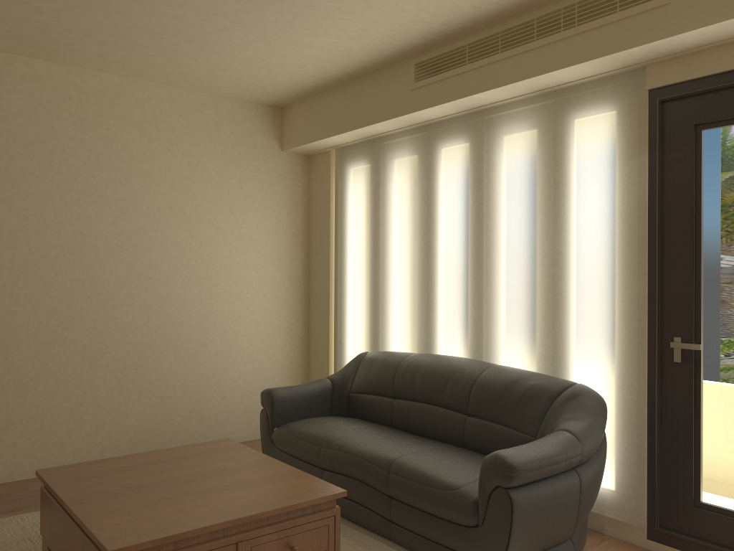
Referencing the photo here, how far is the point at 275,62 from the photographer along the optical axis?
4610 millimetres

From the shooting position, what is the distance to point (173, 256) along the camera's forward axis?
5197 millimetres

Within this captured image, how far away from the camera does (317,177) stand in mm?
5912

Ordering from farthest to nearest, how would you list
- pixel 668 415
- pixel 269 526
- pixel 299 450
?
pixel 299 450 → pixel 668 415 → pixel 269 526

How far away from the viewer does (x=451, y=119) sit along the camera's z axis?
4.54m

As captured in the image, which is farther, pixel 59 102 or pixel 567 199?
pixel 59 102

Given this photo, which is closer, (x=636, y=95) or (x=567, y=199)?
(x=636, y=95)

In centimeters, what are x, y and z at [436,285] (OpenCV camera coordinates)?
(51, 8, 465)

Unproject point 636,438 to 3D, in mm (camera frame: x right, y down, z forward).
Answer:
(1459, 884, 3447)

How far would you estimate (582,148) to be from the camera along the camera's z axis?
3.72 meters

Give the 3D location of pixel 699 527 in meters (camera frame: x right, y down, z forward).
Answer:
(1.69, 1.28, 3.22)

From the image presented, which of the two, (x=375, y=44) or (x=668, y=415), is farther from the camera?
(x=375, y=44)

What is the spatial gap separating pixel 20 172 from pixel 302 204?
2359mm

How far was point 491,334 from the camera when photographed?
167 inches

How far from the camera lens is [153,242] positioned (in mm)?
5092

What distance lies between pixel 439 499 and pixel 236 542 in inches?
41.6

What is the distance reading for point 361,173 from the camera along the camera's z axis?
536 centimetres

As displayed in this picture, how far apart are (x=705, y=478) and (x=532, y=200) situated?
1815 millimetres

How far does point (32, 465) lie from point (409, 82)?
382 cm

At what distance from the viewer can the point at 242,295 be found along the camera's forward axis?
559 centimetres

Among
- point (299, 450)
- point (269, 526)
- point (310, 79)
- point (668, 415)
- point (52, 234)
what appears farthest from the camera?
point (310, 79)

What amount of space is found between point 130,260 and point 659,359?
3804 millimetres

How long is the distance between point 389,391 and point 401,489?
1088mm
